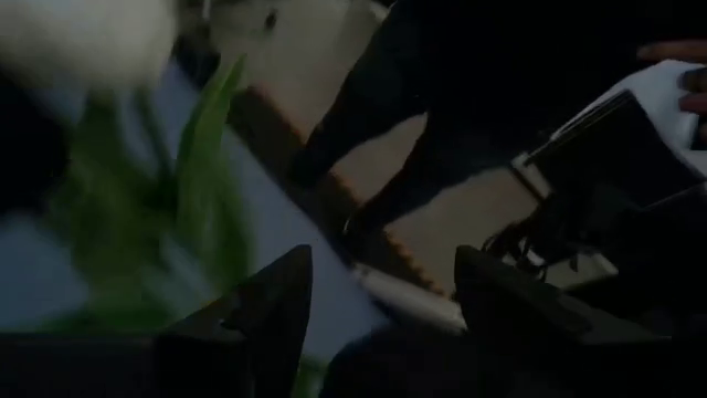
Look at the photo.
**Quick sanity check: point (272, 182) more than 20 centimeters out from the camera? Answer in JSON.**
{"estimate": true}

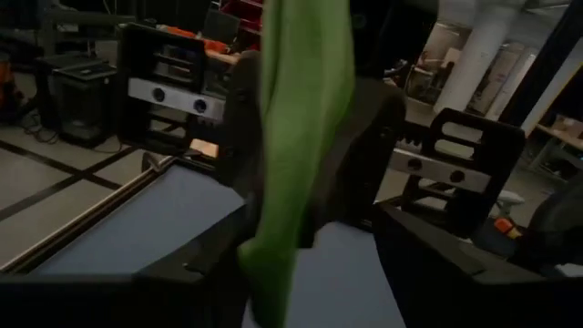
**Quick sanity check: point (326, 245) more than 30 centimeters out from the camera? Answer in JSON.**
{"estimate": true}

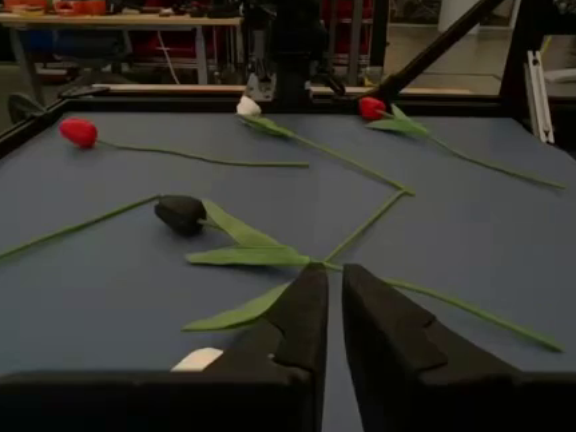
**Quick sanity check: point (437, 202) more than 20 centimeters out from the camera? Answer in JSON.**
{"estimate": true}

